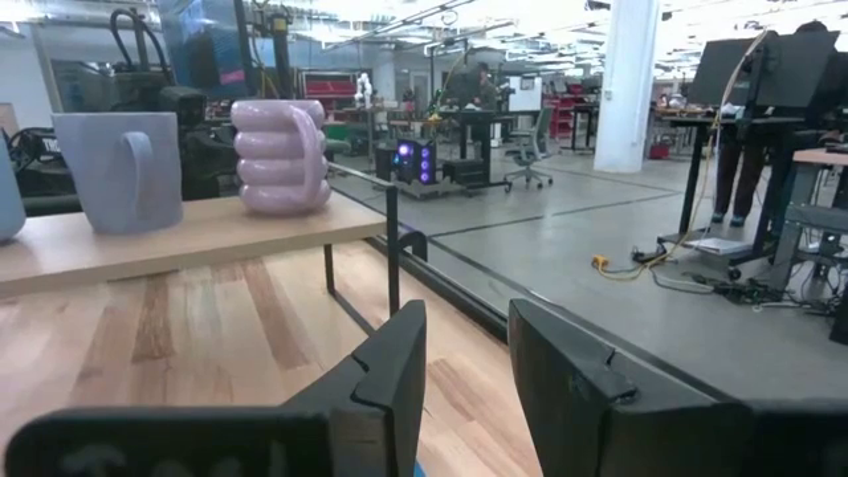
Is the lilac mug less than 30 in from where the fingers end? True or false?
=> True.
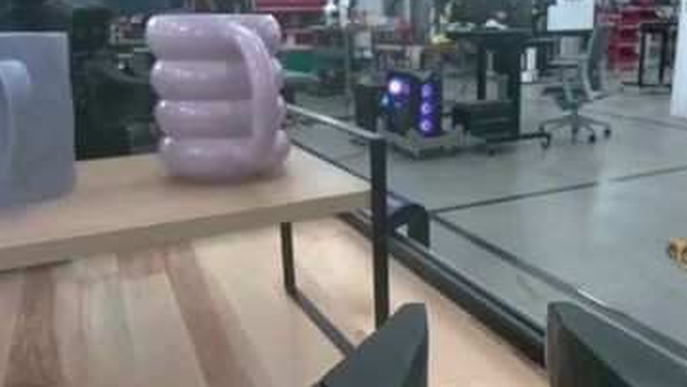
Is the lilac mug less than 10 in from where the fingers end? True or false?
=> False.
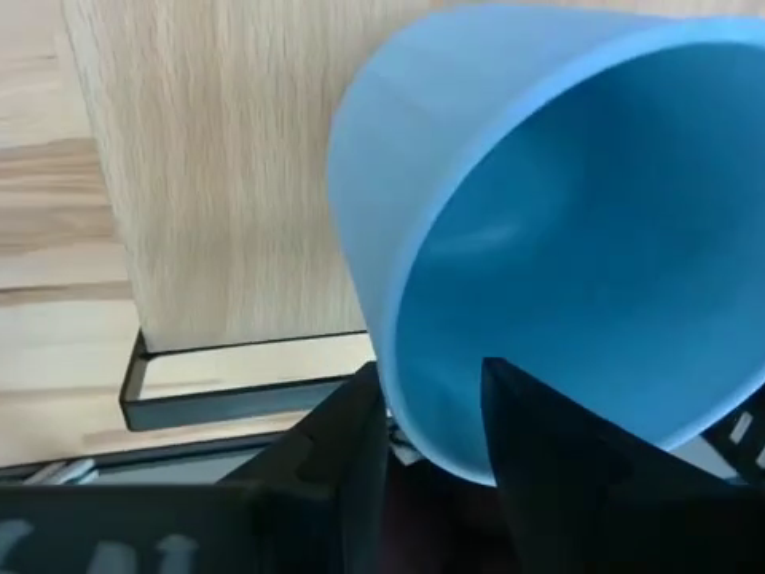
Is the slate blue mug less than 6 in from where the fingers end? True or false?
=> True.
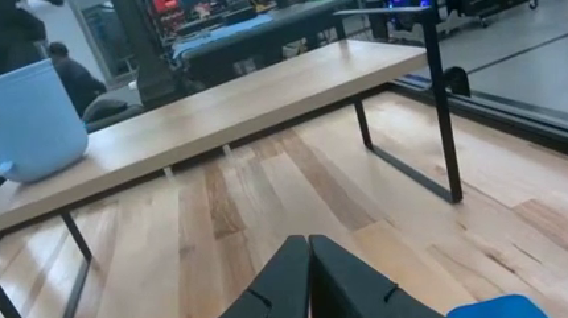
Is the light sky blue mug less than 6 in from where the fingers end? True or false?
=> False.
